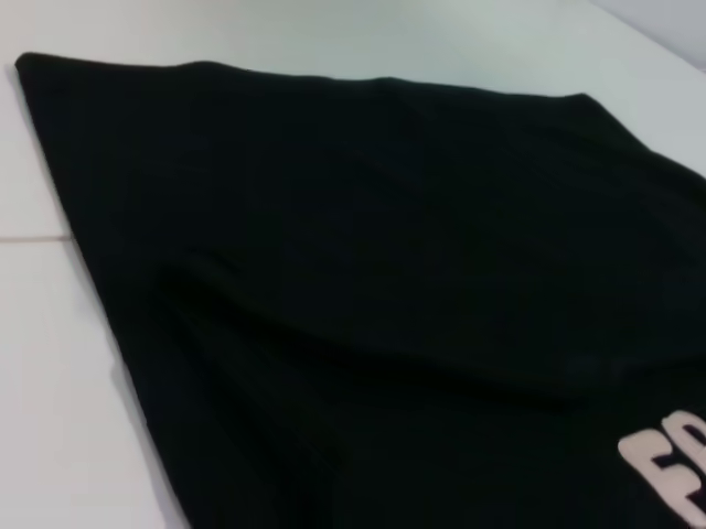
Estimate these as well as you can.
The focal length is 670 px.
### Please verify whether the lens is less than 17 inches from the white letters at x=661, y=477.
Yes

### How far from the camera would you say pixel x=658, y=291 is? No need to be exact. Spell it out.
Seventeen inches

### Which has more distance from the camera: pixel x=300, y=184 or pixel x=571, y=364?
Pixel x=300, y=184

